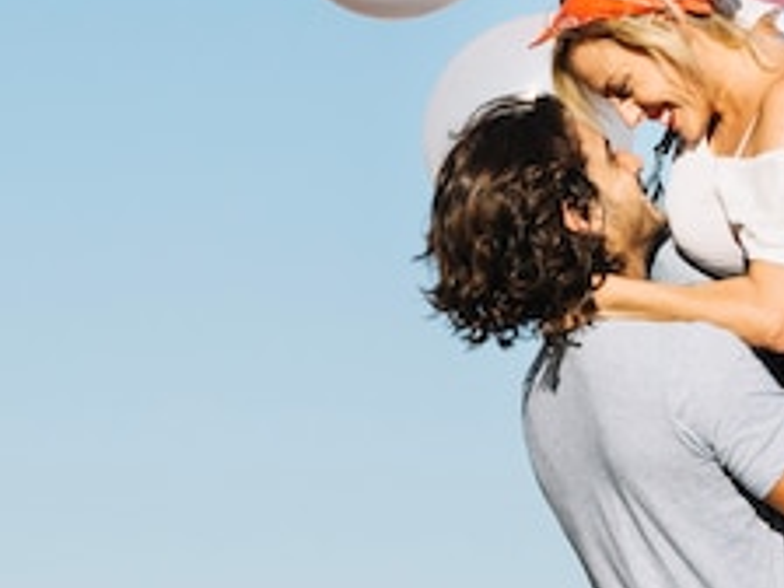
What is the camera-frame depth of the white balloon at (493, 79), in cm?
689.8
